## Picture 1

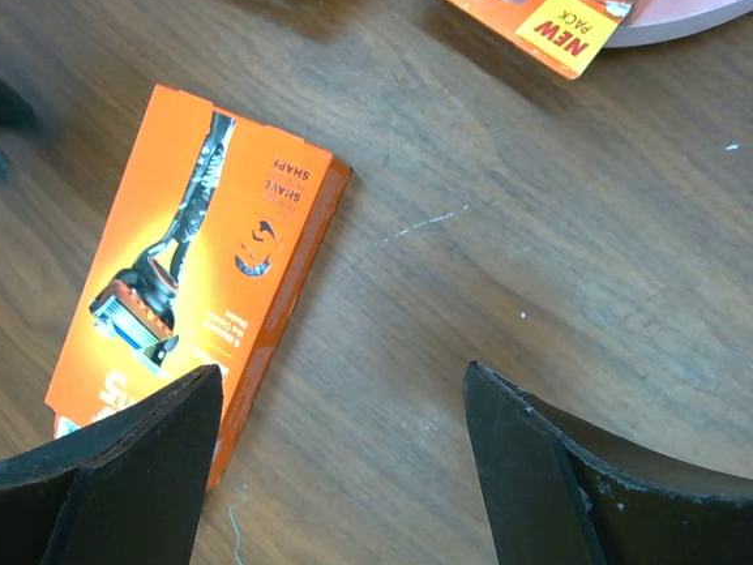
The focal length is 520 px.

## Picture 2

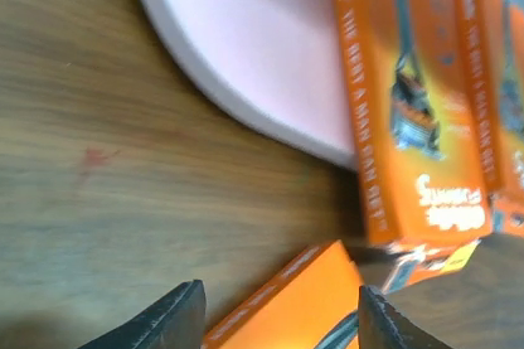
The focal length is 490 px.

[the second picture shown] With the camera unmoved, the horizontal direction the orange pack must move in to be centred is left.
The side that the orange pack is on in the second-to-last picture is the left.
